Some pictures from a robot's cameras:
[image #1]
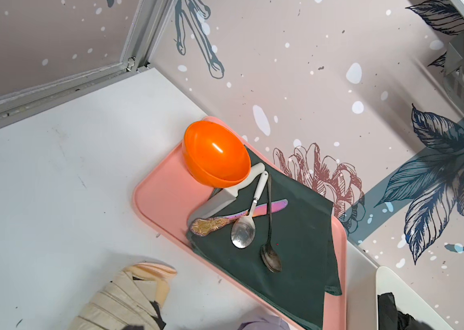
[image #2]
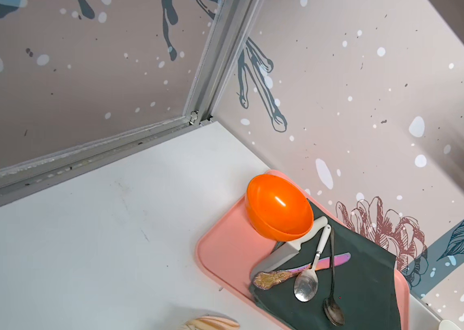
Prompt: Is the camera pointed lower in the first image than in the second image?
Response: Yes.

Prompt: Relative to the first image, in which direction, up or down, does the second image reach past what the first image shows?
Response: Up.

